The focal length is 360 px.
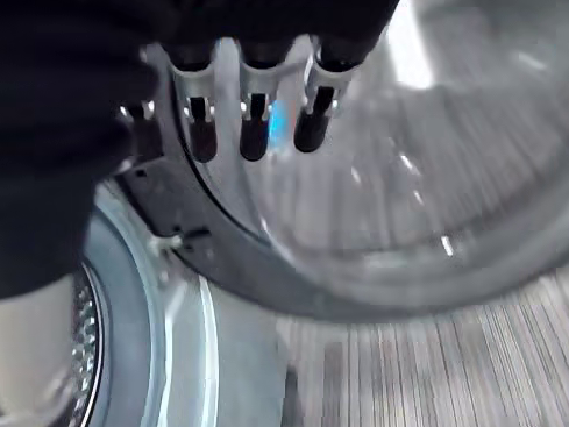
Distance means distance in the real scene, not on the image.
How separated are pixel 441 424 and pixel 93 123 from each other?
0.46 m

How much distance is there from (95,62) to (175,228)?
0.834ft

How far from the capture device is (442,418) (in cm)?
40.3

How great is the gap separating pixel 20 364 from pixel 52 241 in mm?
30

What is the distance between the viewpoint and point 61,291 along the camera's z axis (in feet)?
0.23

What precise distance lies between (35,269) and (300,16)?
0.07m

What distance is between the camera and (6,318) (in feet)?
0.21

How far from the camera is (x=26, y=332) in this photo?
6.7 cm

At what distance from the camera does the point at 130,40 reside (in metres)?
0.06

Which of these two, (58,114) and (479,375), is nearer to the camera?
(58,114)

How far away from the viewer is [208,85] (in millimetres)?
152

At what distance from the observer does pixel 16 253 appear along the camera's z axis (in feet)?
0.19

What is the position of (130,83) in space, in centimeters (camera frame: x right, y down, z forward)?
(-2.6, -2.2, 6.2)

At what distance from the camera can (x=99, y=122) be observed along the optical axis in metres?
0.06

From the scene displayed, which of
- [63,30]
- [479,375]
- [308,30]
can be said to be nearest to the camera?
[63,30]

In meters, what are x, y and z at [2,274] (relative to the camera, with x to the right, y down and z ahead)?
(-0.049, 0.010, 0.059)

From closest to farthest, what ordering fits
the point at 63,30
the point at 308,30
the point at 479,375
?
the point at 63,30 < the point at 308,30 < the point at 479,375

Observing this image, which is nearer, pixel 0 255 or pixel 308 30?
pixel 0 255

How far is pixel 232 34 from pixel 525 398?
47.1cm

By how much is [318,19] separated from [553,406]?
46.5 cm

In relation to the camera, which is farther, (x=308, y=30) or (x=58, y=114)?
(x=308, y=30)

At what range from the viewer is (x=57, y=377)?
0.256 ft

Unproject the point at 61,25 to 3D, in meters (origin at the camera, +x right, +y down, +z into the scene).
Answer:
(-0.031, -0.026, 0.049)
